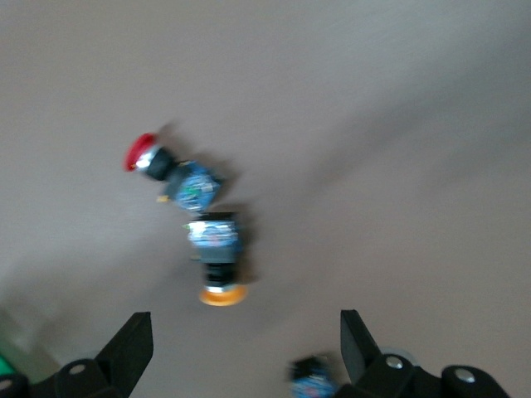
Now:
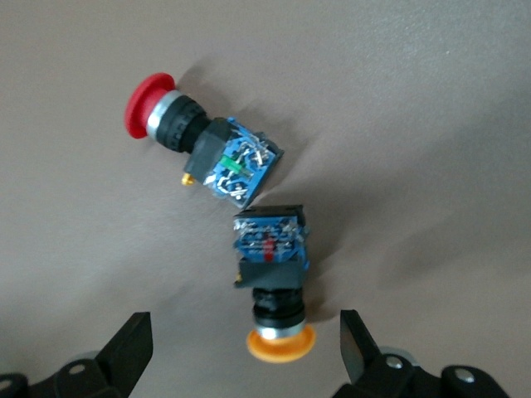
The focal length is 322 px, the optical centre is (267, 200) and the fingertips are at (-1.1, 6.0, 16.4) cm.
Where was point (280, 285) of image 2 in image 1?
[223, 261]
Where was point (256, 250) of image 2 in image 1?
[207, 241]
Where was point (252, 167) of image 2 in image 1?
[206, 192]
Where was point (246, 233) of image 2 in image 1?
[200, 231]
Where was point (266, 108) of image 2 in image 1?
[213, 152]
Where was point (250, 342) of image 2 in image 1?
[204, 295]
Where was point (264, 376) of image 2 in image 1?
[213, 313]
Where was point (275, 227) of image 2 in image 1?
[219, 227]
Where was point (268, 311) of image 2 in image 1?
[216, 277]
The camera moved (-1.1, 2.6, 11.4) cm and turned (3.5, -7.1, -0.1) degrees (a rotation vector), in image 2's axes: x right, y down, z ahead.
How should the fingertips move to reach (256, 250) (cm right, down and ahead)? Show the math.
Same point in image 1: (207, 241)
Lens distortion: small
Without the rotation = (207, 241) rotated by (-3.5, 7.1, 0.1) degrees = (247, 260)
Parallax in y = 260 - 250 = 10 px
Pixels from centre = 260 - 200 = 60 px
Depth = (focal length * move down - pixels from centre * move ahead) / parallax = (322 * 2.6 - 60 * 11.4) / 10 = (837.2 - 684) / 10 = 153.2 / 10 = 15.3 cm
Right of the camera = (x - centre x) * depth / focal length = (256 - 267) * 15.3 / 322 = -0.5 cm
Down from the camera = (y - centre y) * depth / focal length = (250 - 200) * 15.3 / 322 = 2.4 cm
Offset = (right, down, depth) - fingertips = (-0.5, 2.4, 15.3) - (-1.1, 6.0, 16.4) = (0.6, -3.6, -1.1) cm
Between the fingers? no
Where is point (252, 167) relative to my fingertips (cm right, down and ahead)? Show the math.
Same point in image 1: (206, 192)
Lens distortion: small
Without the rotation = (206, 192) rotated by (-3.5, 7.1, 0.1) degrees = (247, 212)
Parallax in y = 212 - 167 = 45 px
Pixels from centre = 212 - 200 = 12 px
Depth = (focal length * move down - pixels from centre * move ahead) / parallax = (322 * 2.6 - 12 * 11.4) / 45 = (837.2 - 136.8) / 45 = 700.4 / 45 = 15.6 cm
Right of the camera = (x - centre x) * depth / focal length = (252 - 267) * 15.6 / 322 = -0.7 cm
Down from the camera = (y - centre y) * depth / focal length = (167 - 200) * 15.6 / 322 = -1.6 cm
Offset = (right, down, depth) - fingertips = (-0.7, -1.6, 15.6) - (-1.1, 6.0, 16.4) = (0.4, -7.6, -0.8) cm
Between the fingers? no
